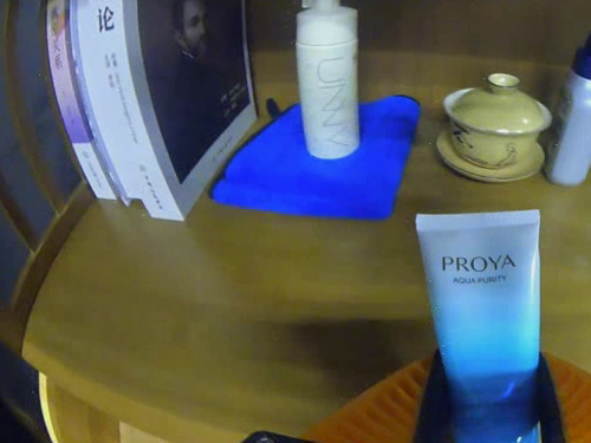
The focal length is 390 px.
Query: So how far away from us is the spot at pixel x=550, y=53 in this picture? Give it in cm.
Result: 26.7 centimeters
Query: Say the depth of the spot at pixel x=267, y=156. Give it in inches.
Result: 11.6 inches
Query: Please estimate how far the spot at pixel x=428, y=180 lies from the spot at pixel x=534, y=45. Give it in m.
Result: 0.182 meters
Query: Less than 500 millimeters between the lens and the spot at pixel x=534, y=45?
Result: yes
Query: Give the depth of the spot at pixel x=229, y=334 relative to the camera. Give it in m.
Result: 0.211 meters
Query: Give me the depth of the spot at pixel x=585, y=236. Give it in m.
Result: 0.205 meters
